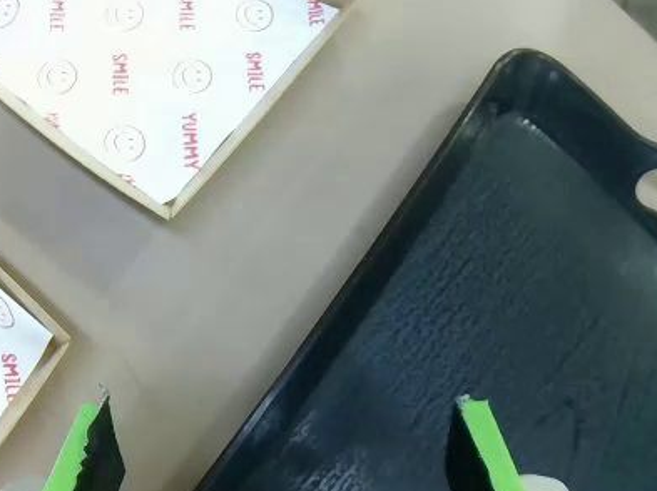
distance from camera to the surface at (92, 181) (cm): 24.3
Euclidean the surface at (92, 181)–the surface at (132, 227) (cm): 2.7
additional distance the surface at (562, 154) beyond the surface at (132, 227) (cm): 5.0
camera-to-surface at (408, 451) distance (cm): 24.9
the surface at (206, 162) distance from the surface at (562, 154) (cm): 17.7
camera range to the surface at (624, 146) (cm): 28.4
